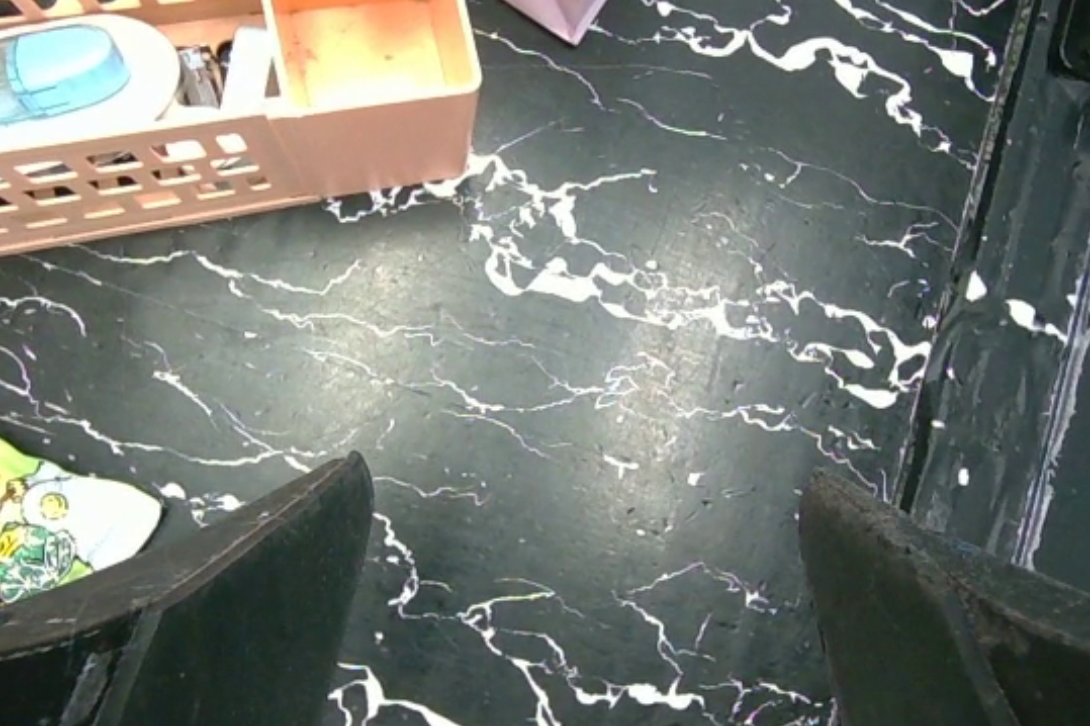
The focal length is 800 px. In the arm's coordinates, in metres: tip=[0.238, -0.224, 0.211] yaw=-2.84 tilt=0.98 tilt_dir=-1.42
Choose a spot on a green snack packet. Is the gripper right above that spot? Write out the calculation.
Green snack packet: at (41, 526)
Where the gripper would land: (486, 471)
Error right in the picture: about -0.167 m
Error up in the picture: about -0.020 m
Picture right, in the arm's axes = (cos(yaw), sin(yaw)) = (cos(-2.84), sin(-2.84)) = (-0.955, -0.297)
Picture up, in the arm's axes = (-sin(yaw), cos(yaw)) = (0.297, -0.955)
Move = error right * picture right + error up * picture up = -0.167 * (-0.955, -0.297) + (-0.020) * (0.297, -0.955) = (0.154, 0.069) m
Goal = tip + move = (0.238, -0.224) + (0.154, 0.069) = (0.392, -0.155) m
Length of the move = sqrt(0.154^2 + 0.069^2) = 0.169 m
Lined up (within 0.02 m)? 0.169 >= 0.02, so no
